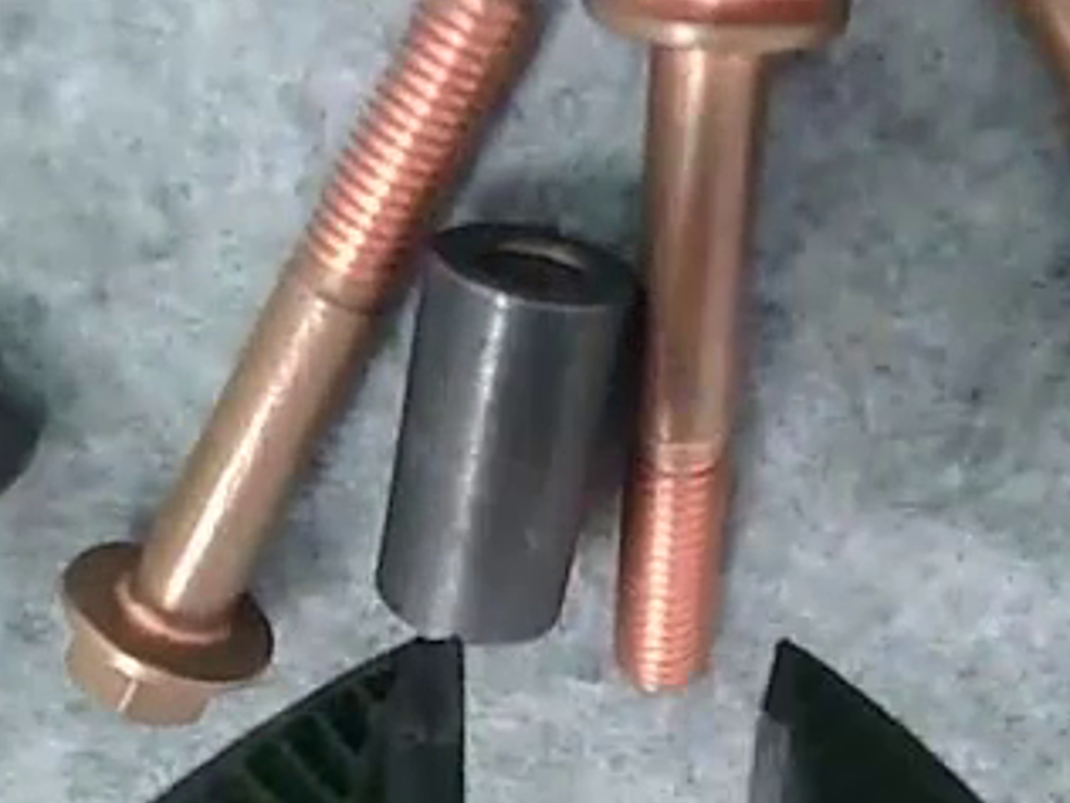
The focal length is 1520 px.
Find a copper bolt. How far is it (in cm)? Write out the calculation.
Location: (170, 628)
Opposite edges: (111, 707), (533, 24)
Size in pixels = sqrt((533 - 111)^2 + (707 - 24)^2) = 803 px
Real size: about 7.2 cm
Depth = focal length * real size / size in pixels = 1520 * 7.2 / 803 = 13.6 cm
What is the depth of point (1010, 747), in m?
0.162
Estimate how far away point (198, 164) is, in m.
0.134
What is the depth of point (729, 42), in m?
0.115
